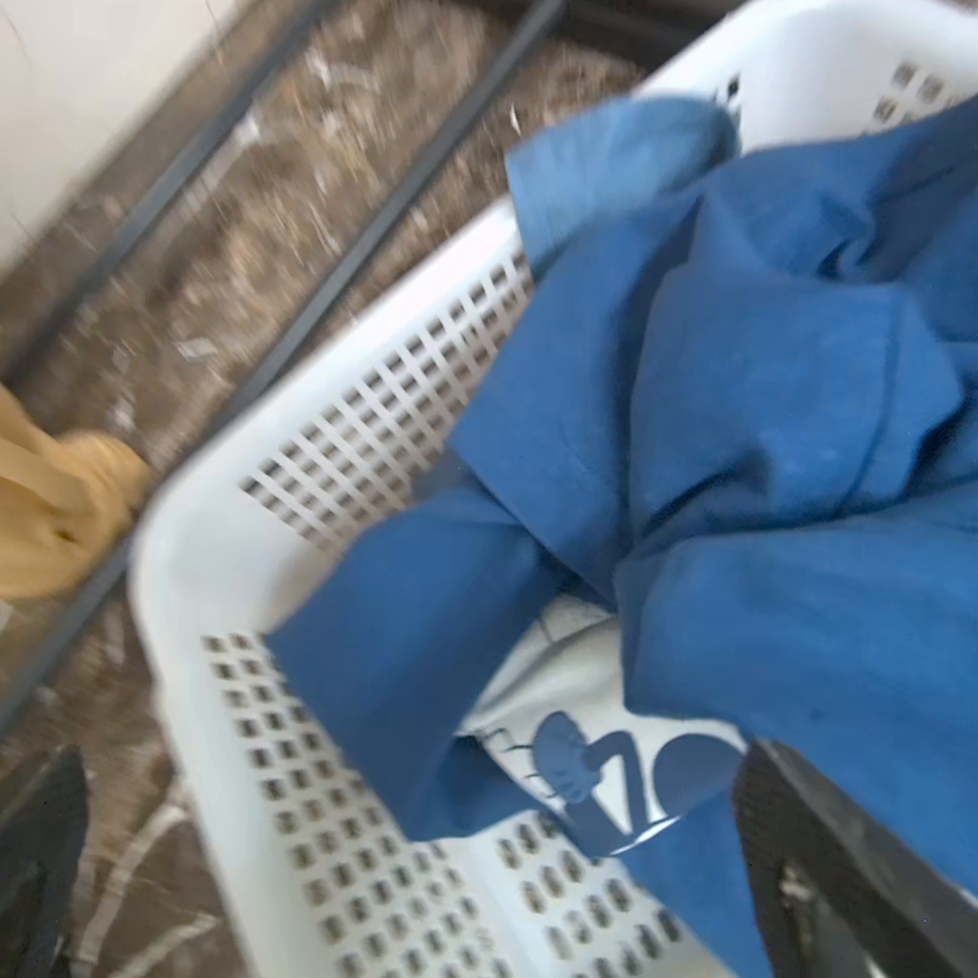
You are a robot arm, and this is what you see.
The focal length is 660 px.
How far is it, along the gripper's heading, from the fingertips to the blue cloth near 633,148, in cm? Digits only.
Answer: 19.2
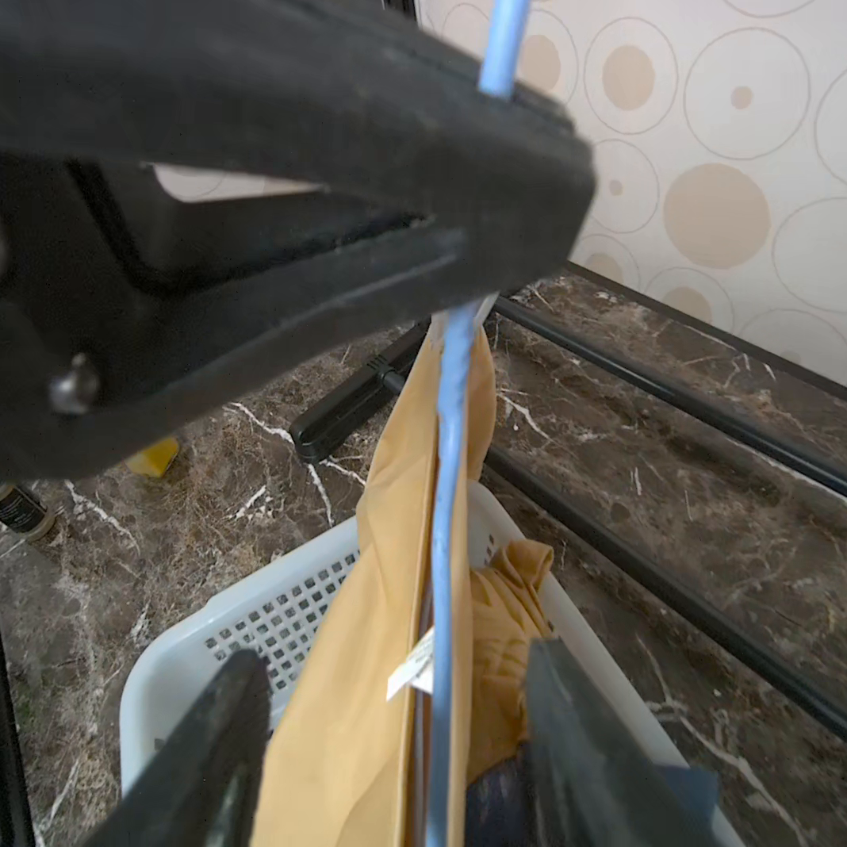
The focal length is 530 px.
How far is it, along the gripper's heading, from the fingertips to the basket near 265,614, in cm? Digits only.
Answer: 19.1
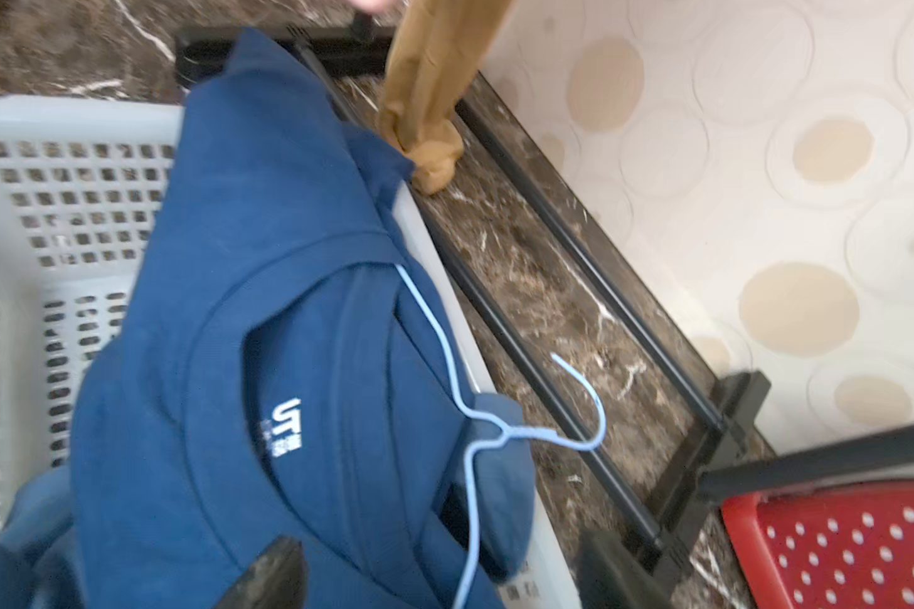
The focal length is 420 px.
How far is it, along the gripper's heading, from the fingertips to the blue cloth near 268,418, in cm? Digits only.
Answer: 8.2
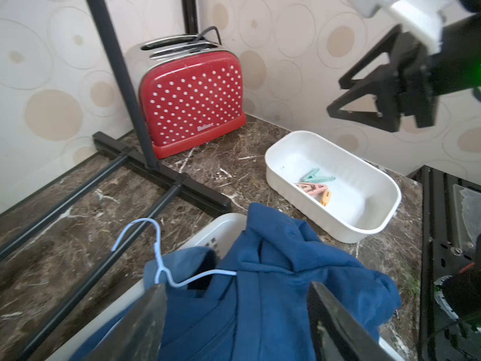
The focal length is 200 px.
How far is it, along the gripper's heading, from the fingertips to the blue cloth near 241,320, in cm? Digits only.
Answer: 4.8
